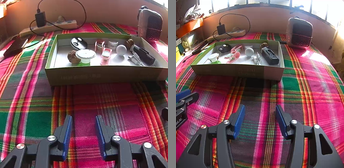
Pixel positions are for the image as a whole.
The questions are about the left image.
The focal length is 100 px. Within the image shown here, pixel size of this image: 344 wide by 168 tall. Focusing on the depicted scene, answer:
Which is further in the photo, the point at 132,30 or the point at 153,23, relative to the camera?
the point at 132,30

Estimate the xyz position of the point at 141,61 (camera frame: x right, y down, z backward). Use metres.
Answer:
(0.138, -0.056, -0.218)

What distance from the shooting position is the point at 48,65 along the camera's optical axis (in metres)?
0.16

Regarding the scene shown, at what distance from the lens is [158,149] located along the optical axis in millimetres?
89

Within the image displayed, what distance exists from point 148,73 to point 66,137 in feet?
0.54

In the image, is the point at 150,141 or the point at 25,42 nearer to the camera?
the point at 150,141

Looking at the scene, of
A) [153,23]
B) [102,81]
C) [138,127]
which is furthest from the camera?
[153,23]

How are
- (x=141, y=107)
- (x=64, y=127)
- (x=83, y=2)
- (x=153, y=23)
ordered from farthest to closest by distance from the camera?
(x=83, y=2)
(x=153, y=23)
(x=141, y=107)
(x=64, y=127)

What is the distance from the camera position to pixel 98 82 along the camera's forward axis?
16.6 centimetres

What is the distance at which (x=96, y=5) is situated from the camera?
416 mm

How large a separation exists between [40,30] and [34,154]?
0.44 metres

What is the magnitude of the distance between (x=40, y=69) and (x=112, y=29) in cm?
35.7

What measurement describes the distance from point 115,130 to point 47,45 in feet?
0.91

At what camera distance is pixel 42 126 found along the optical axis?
11.8 cm

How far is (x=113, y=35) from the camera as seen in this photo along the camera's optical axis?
0.814 feet

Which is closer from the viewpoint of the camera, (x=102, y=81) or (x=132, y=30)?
(x=102, y=81)

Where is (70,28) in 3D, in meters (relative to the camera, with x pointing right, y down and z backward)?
(-0.056, -0.231, -0.385)

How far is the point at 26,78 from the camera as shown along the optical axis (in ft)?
0.59

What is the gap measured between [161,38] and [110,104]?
2.454 feet

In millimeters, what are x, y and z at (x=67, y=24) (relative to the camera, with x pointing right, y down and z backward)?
(-65, -245, -371)

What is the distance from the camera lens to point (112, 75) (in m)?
0.16

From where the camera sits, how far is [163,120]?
11.9cm

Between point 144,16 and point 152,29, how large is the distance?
56 millimetres
